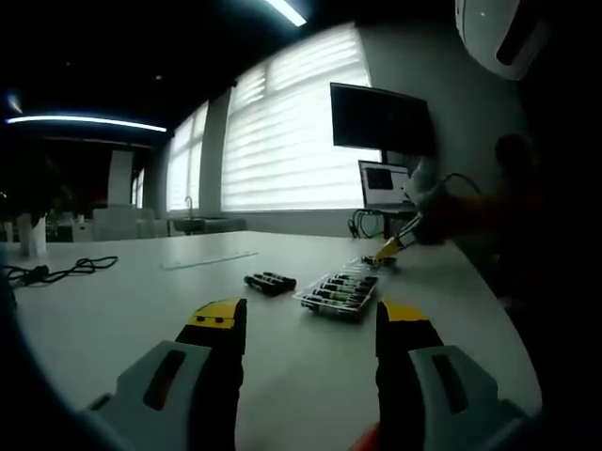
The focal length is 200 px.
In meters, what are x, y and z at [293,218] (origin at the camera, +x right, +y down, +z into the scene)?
(-0.106, -0.039, 1.635)

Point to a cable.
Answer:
[39, 273]

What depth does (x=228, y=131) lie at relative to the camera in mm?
2094

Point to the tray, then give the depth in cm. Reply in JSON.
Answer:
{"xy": [340, 293], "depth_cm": 25.0}

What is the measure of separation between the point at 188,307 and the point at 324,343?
0.216m

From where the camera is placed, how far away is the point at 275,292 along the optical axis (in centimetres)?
30.6

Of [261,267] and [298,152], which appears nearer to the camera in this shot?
[261,267]

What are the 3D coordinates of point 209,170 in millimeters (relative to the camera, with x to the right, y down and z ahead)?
(-1277, -689, 2326)

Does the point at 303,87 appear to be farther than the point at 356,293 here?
Yes

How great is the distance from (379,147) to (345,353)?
41.15 inches

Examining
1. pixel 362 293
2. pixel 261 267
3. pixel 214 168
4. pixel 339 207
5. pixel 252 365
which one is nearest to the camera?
pixel 252 365

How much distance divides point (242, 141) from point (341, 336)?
216.9 centimetres

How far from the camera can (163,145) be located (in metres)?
3.426

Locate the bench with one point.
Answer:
[113, 301]

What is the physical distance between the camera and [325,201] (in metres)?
1.473

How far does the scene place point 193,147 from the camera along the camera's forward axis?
8.651 feet

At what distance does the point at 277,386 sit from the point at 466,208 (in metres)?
0.379

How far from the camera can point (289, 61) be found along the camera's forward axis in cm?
155.4

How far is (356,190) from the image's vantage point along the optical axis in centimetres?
134.1

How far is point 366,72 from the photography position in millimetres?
1169
